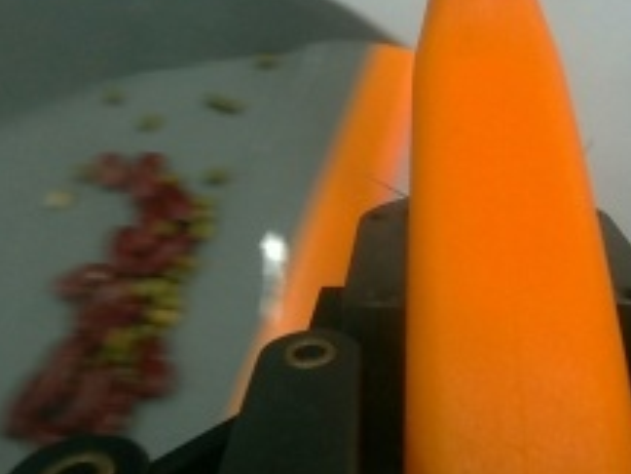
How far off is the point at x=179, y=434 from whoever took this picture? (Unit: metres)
Approximately 0.144 metres
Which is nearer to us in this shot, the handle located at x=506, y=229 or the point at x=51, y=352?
The handle located at x=506, y=229
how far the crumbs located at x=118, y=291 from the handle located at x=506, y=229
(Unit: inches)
Approximately 4.6 inches
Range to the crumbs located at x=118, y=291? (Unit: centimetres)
Approximately 16.8 centimetres
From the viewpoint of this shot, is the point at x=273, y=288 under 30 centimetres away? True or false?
True
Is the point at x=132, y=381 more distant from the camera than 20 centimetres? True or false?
False
